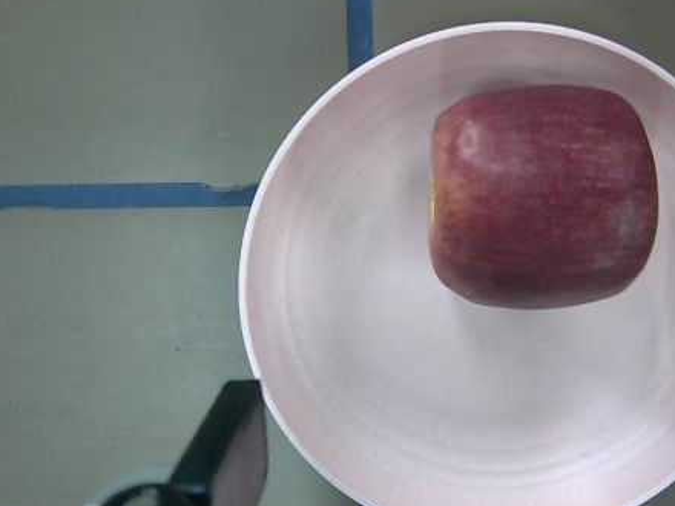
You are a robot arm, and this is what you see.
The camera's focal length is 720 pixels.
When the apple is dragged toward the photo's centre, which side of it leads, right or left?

Left

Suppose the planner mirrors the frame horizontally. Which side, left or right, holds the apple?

Left

